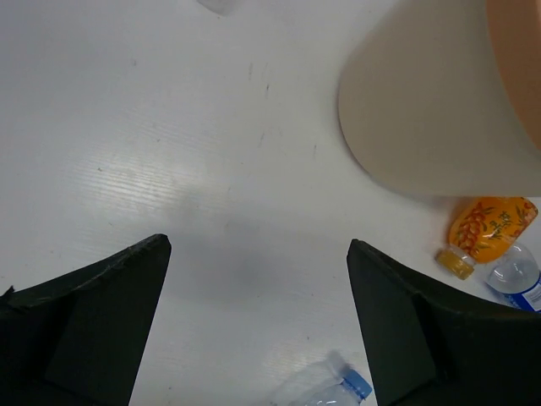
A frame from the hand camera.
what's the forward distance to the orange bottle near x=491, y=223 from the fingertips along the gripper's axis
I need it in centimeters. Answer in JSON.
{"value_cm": 14.5}
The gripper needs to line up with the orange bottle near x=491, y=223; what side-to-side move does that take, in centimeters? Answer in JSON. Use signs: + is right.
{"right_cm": 25.9}
